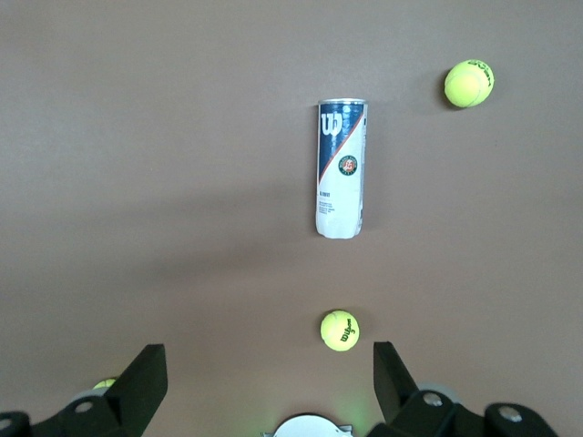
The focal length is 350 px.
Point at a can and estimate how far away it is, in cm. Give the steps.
Location: (341, 116)
Opposite edges: (340, 238), (343, 99)
Size in pixels = sqrt((343 - 340)**2 + (238 - 99)**2) = 139 px
Real size ~ 20.9 cm
Depth = focal length * real size / size in pixels = 350 * 20.9 / 139 = 52.6 cm
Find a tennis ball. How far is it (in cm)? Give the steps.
Location: (470, 79)
Opposite edges: (453, 67), (484, 98)
Size in pixels = sqrt((484 - 453)**2 + (98 - 67)**2) = 44 px
Real size ~ 6.5 cm
Depth = focal length * real size / size in pixels = 350 * 6.5 / 44 = 51.7 cm
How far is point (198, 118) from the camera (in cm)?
57.2
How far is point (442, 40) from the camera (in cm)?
54.1
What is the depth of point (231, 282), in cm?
64.4
